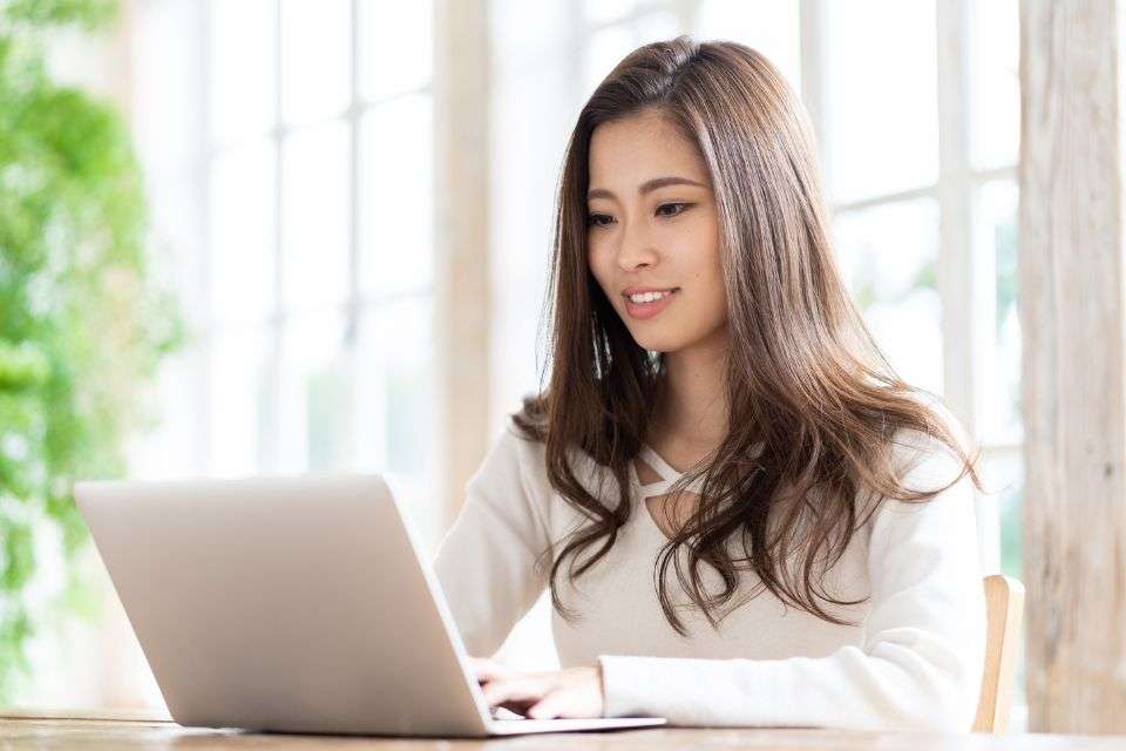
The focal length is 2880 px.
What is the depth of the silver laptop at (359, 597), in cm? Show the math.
Opposite edges: (74, 489), (662, 722)
Physical size ≈ 40.2 cm
Size in pixels = √((662 - 74)² + (722 - 489)²) = 632 px
Distance = focal length × physical size / size in pixels = 2880 × 40.2 / 632 = 183.2 cm
